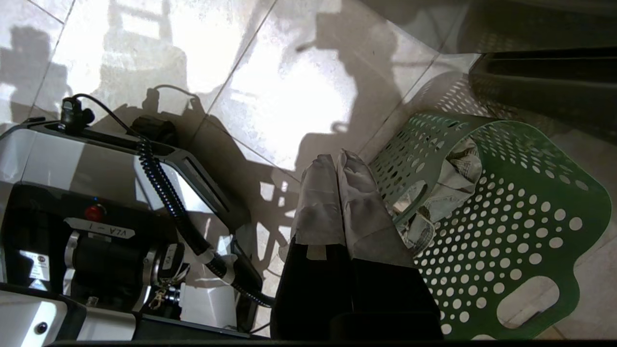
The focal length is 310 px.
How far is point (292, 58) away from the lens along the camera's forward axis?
2.138 feet

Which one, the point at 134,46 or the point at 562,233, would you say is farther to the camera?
the point at 134,46

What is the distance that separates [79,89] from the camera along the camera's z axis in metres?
0.677

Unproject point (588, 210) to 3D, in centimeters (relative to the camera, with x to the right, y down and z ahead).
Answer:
(40.0, 5.6, 43.9)

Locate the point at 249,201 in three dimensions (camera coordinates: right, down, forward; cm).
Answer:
(-14.9, 7.3, 76.9)

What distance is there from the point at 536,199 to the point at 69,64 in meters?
0.964

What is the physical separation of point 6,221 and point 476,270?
821 millimetres

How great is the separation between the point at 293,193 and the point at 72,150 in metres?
0.439

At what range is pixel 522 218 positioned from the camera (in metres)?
0.545

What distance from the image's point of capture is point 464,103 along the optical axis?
2.180 feet

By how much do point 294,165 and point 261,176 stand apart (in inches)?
3.30

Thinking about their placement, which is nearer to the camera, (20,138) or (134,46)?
(20,138)

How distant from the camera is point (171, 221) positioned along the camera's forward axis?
0.513 m

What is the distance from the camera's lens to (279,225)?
79.2 cm

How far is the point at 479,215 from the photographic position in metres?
0.627

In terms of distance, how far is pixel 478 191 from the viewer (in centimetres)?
66.5

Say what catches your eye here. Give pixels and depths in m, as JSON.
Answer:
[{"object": "green laundry basket", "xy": [530, 226], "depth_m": 0.524}]

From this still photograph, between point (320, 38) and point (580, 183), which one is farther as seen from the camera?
point (320, 38)
